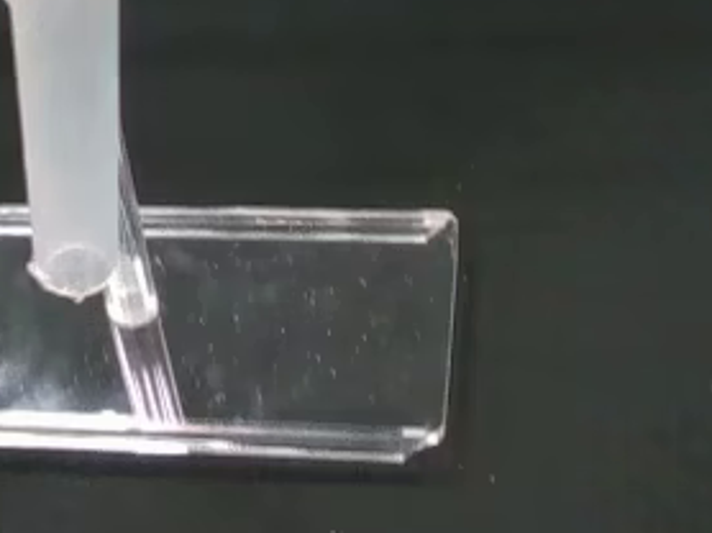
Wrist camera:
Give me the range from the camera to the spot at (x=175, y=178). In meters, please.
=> It's roughly 0.539 m from the lens.
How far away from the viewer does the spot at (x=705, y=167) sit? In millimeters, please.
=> About 524 mm.
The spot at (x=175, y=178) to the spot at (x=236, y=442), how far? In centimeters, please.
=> Looks like 12.4 cm.
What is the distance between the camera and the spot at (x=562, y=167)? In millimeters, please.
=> Looks like 529 mm.
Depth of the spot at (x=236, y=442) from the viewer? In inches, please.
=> Close to 17.7 in.
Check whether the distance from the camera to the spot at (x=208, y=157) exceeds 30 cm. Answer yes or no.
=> yes
